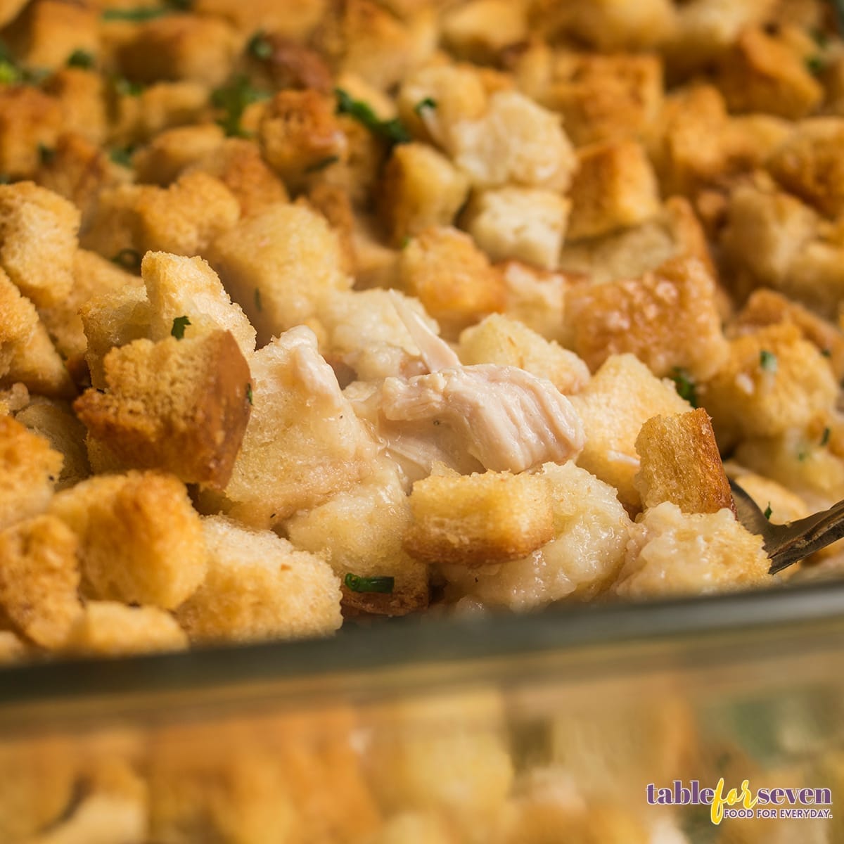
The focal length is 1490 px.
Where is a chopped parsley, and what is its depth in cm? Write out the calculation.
Pixel: (371, 118)
Edge pixels: (334, 94), (409, 141)
Size in the image = √((409 − 334)² + (141 − 94)²) = 89 px
Real size ≈ 1.5 cm
Distance from the camera = focal length × real size ÷ size in the image = 1490 × 1.5 ÷ 89 = 25.1 cm
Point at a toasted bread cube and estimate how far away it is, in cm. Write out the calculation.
Pixel: (304, 439)
Edge pixels: (284, 518), (309, 329)
Size in the image = √((309 − 284)² + (518 − 329)²) = 191 px
Real size ≈ 2.4 cm
Distance from the camera = focal length × real size ÷ size in the image = 1490 × 2.4 ÷ 191 = 18.7 cm
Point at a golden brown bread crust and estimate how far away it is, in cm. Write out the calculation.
Pixel: (173, 406)
Edge pixels: (75, 409), (249, 404)
Size in the image = √((249 − 75)² + (409 − 404)²) = 174 px
Real size ≈ 2.0 cm
Distance from the camera = focal length × real size ÷ size in the image = 1490 × 2.0 ÷ 174 = 17.1 cm
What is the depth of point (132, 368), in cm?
17.2
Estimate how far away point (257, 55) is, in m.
0.267
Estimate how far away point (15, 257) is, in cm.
19.8
